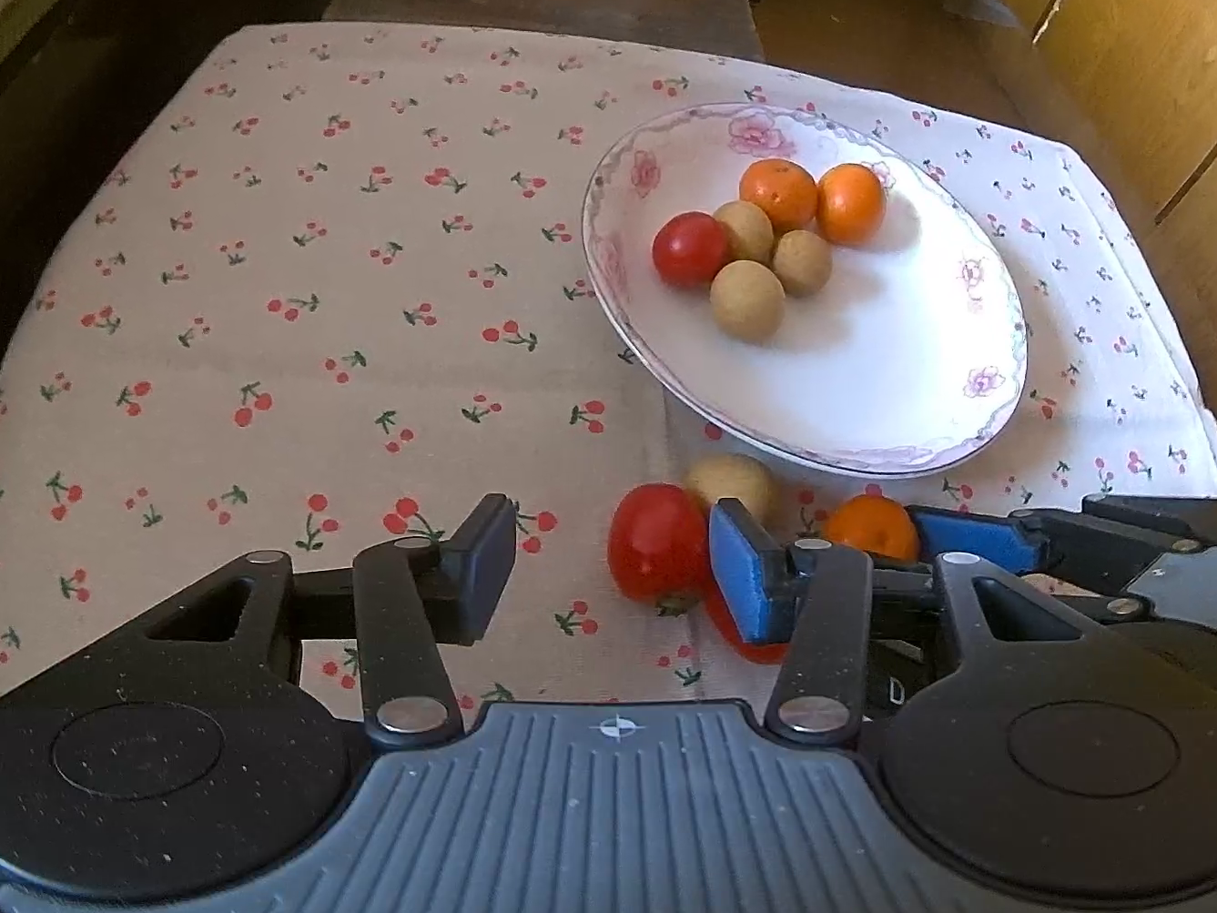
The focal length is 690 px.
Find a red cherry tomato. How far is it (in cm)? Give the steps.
Position in the image: (692, 248)
Edges: (652, 249), (727, 249)
Size in the image = 727 - 652 = 75 px
Physical size ~ 2.8 cm
Distance = focal length * physical size / size in the image = 690 * 2.8 / 75 = 25.8 cm
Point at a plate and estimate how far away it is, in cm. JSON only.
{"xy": [894, 370], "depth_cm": 25.4}
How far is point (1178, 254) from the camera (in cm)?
62.1
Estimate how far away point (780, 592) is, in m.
0.100
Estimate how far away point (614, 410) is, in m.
0.229
